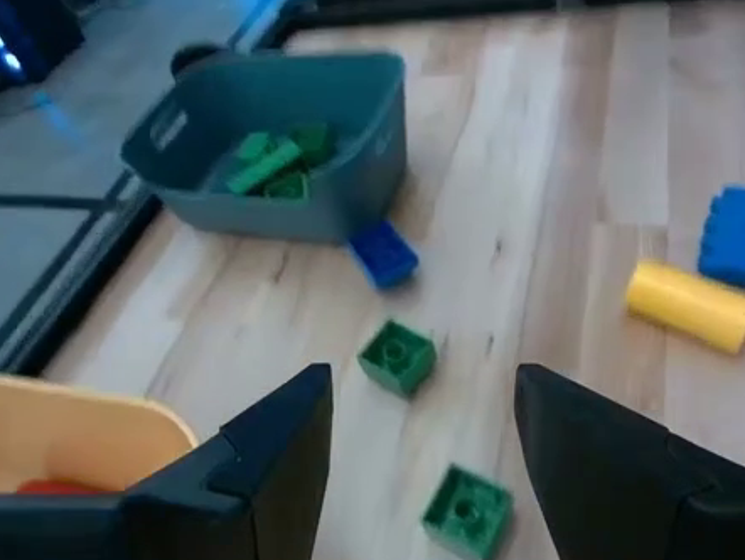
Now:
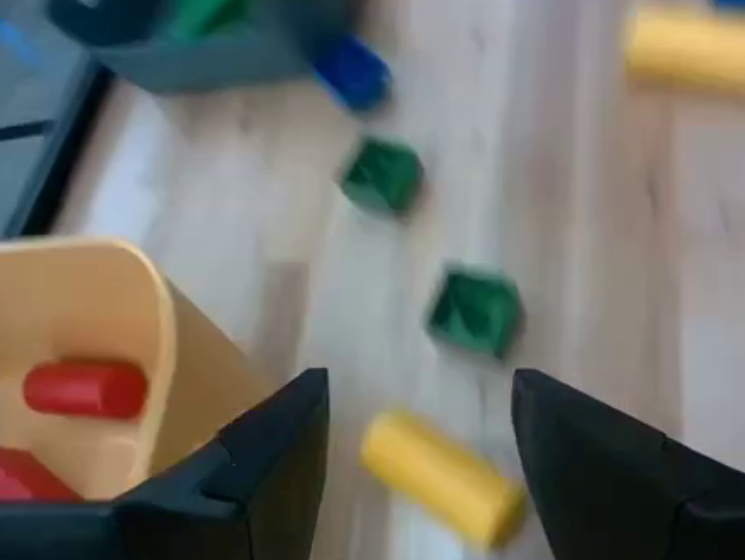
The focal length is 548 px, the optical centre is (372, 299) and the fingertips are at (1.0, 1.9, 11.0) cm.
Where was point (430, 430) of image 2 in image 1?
out of view
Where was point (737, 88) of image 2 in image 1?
[719, 341]
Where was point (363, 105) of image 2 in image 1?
[389, 286]
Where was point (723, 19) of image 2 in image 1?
[710, 282]
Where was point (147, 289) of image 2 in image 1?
[167, 442]
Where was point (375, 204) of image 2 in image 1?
[388, 384]
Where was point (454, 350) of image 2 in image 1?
[444, 550]
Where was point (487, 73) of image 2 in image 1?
[505, 281]
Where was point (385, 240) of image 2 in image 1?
[392, 418]
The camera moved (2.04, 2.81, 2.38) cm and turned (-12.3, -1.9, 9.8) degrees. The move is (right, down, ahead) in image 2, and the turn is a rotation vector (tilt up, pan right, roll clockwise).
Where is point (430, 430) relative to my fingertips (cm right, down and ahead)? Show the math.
Same point in image 1: out of view, so can't triangulate
Depth by eye ≈ 22.0 cm
Right of the camera = (x − centre x) × depth ÷ focal length = (430 − 372) × 22.0 ÷ 548 = 2.3 cm
Down from the camera = (y − centre y) × depth ÷ focal length = (430 − 299) × 22.0 ÷ 548 = 5.3 cm
From the fingertips = (right, down, depth) − fingertips = (2.3, 5.3, 22.0) − (1.0, 1.9, 11.0) = (1.3, 3.4, 11.0) cm
Would the fingertips close on that exact spot? no
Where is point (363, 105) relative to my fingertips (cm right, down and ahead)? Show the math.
Same point in image 1: (389, 286)
Lens distortion: small
Corrected for the turn = (389, 286) rotated by (12.3, 1.9, -9.8) degrees = (395, 162)
Shift in y = 162 − 105 = 57 px
Pixels from centre = 162 − 299 = -137 px
Depth = (focal length × move down − pixels from centre × move ahead) ÷ shift = (548 × 2.81 − (-137) × 2.38) ÷ 57 = (1539.88 − (-326.06)) ÷ 57 = 1865.94 ÷ 57 = 32.7 cm
Right of the camera = (x − centre x) × depth ÷ focal length = (363 − 372) × 32.7 ÷ 548 = -0.5 cm
Down from the camera = (y − centre y) × depth ÷ focal length = (105 − 299) × 32.7 ÷ 548 = -11.6 cm
From the fingertips = (right, down, depth) − fingertips = (-0.5, -11.6, 32.7) − (1.0, 1.9, 11.0) = (-1.5, -13.5, 21.7) cm
Would the fingertips close on that exact spot? no
